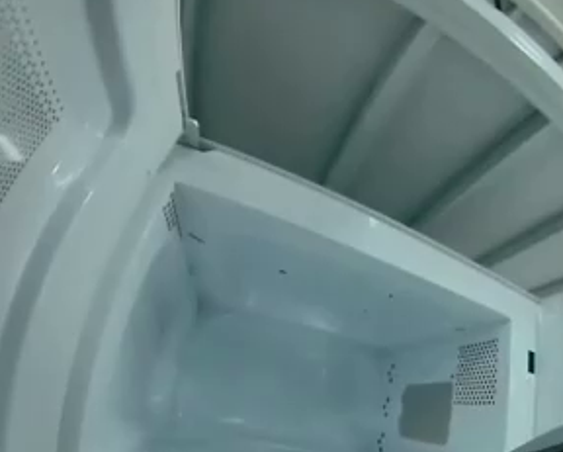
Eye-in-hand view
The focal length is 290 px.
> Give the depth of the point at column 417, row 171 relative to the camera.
0.353 meters
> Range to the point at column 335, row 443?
0.335 meters
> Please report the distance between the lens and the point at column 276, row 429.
0.338 meters
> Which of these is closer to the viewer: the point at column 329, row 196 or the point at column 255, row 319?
the point at column 329, row 196
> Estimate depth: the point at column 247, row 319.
0.397 meters
